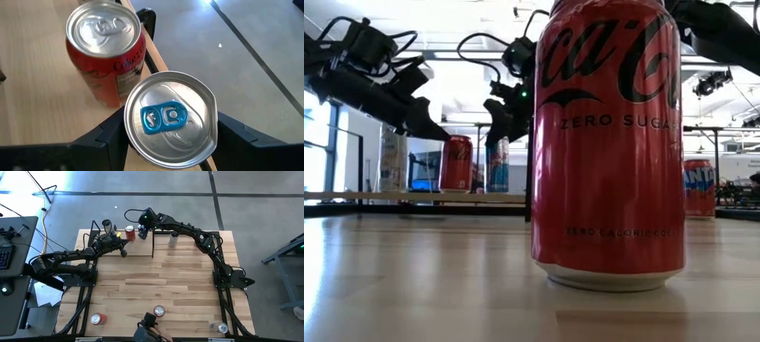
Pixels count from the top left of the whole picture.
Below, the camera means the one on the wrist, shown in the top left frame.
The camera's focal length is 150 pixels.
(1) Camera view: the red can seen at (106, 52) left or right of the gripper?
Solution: left
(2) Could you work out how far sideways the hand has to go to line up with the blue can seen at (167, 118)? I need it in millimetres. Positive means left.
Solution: 4
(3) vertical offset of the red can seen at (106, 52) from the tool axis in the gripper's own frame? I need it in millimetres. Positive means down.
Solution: -40
